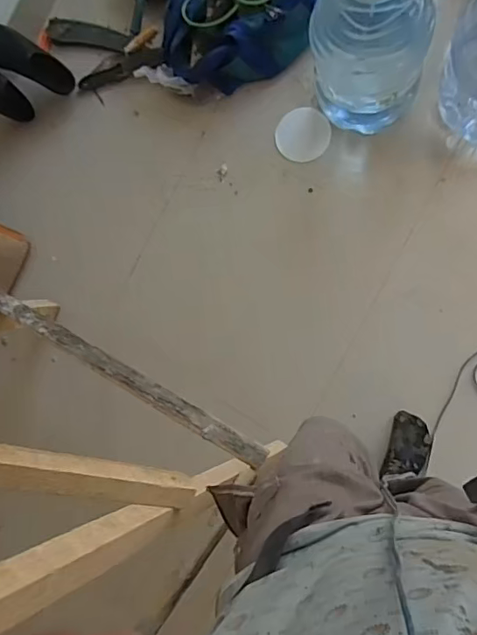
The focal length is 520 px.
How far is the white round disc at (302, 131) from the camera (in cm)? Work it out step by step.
Edges: (274, 135), (331, 135)
True size ≈ 14.6 cm
Apparent size = 331 − 274 = 57 px
Depth = focal length × true size / apparent size = 520 × 14.6 / 57 = 133.2 cm
